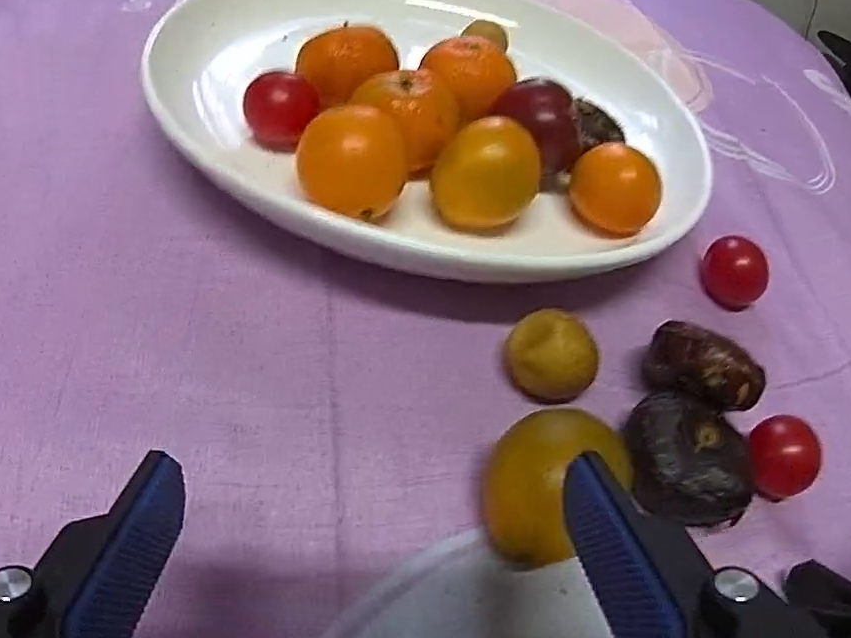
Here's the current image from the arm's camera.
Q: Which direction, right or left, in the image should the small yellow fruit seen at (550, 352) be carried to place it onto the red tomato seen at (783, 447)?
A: right
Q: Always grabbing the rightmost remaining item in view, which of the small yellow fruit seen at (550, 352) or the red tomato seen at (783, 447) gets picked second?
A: the small yellow fruit
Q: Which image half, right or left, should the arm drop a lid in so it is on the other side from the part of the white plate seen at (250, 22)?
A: right
